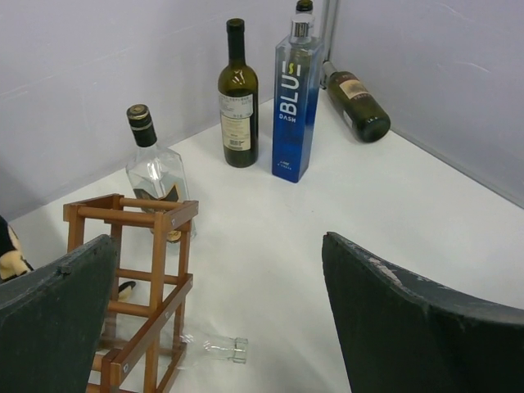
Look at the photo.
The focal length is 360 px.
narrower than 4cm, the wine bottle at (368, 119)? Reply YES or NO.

NO.

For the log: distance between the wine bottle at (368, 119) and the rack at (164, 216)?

21.3in.

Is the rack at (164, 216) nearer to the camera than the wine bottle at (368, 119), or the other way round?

The rack.

